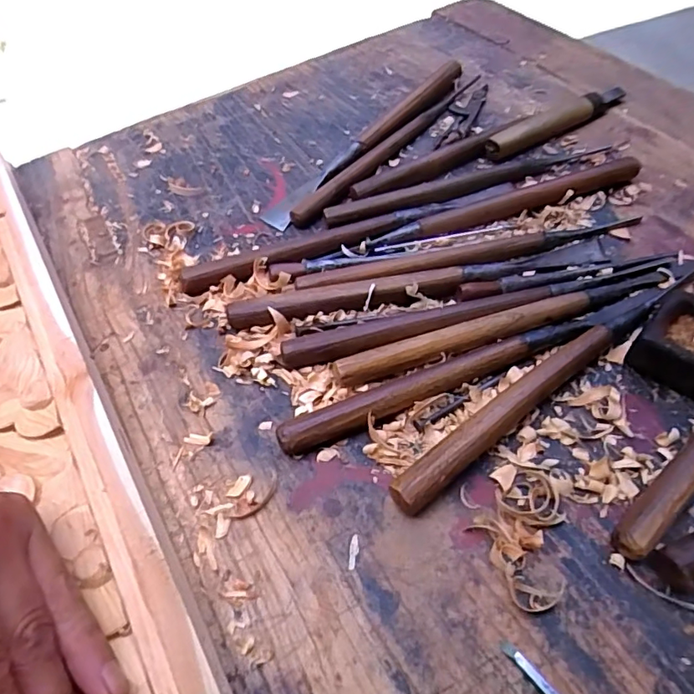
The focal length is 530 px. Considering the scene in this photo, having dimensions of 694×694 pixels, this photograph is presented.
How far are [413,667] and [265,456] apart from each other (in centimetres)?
12.3

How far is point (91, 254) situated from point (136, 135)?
168mm

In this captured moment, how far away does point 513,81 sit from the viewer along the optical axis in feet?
1.678

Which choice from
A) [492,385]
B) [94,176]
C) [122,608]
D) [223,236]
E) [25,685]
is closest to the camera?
[25,685]

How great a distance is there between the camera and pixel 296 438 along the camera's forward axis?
0.275 metres

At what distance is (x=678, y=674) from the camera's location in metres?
0.215

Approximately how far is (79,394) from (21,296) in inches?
3.91

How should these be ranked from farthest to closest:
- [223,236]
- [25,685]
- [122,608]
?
1. [223,236]
2. [122,608]
3. [25,685]

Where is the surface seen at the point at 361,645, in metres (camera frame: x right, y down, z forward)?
(0.006, 0.129, 0.228)

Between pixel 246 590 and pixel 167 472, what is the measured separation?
7.9cm

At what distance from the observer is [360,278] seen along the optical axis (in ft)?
1.141

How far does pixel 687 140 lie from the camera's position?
0.433m

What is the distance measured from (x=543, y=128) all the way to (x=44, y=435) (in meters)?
0.424

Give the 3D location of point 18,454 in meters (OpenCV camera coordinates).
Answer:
(-0.166, 0.054, 0.267)

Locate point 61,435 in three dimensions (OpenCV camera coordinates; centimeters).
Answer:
(-14.9, 4.6, 27.5)

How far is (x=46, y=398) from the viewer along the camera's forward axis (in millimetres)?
288

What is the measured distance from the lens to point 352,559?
25.1cm

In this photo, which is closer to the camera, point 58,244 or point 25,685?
point 25,685

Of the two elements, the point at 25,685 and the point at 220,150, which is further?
the point at 220,150

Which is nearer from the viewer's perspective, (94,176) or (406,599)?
(406,599)

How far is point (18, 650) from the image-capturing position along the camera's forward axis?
18.5 centimetres

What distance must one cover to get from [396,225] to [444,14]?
397mm

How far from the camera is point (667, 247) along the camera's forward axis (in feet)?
1.183
